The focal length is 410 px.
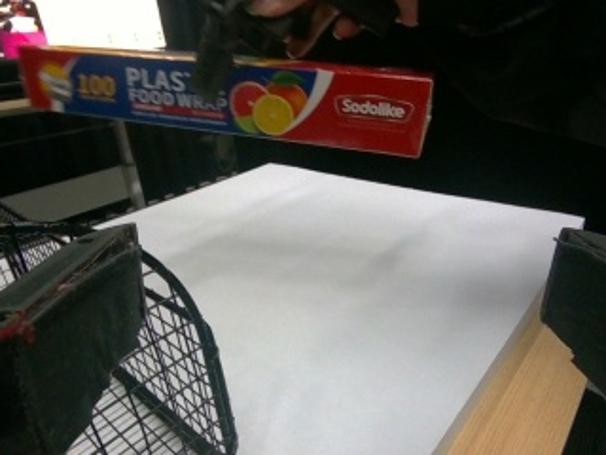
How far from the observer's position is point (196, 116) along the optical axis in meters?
0.325

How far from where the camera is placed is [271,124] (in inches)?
11.84

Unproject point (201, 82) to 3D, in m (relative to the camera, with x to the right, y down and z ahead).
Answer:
(-0.073, -0.104, 0.295)

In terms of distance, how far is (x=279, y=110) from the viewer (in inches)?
11.59

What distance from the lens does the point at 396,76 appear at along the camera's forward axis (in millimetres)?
263

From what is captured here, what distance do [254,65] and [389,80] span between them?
96 mm

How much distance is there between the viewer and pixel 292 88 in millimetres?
285

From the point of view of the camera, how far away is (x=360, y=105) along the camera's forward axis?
27.5cm

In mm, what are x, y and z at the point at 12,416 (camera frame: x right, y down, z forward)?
(-39, 25, 55)

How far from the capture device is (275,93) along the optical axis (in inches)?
11.45

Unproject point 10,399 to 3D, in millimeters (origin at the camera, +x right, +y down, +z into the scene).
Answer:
(-39, 23, 54)

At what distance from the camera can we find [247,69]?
0.293 metres

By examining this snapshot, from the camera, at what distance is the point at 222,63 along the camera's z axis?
0.286 metres
